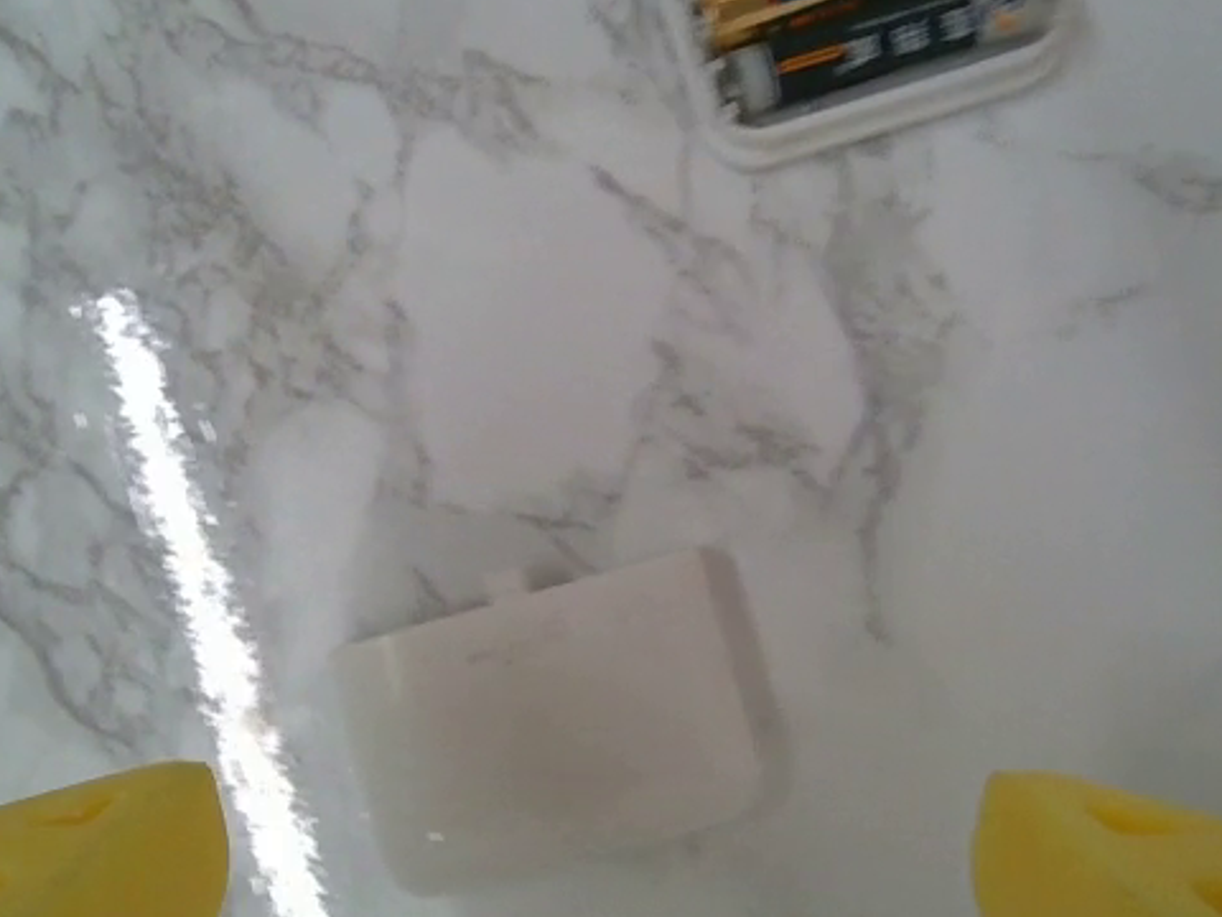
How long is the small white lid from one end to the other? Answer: 60 millimeters
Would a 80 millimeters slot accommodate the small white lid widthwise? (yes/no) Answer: Yes
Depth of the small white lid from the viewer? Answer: 143 millimeters
